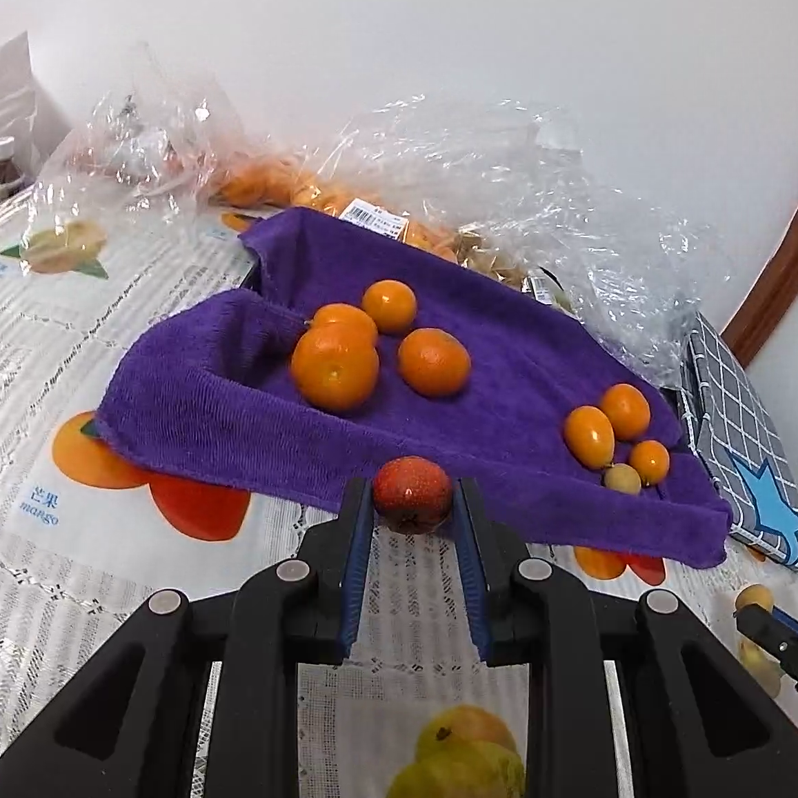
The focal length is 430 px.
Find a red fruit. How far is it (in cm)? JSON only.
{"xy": [413, 494], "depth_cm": 11.6}
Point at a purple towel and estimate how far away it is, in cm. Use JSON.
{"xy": [253, 400], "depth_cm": 14.1}
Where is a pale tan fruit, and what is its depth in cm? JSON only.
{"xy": [623, 477], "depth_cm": 23.3}
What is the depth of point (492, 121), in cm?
34.7
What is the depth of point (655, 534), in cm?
21.0
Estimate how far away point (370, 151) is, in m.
0.372
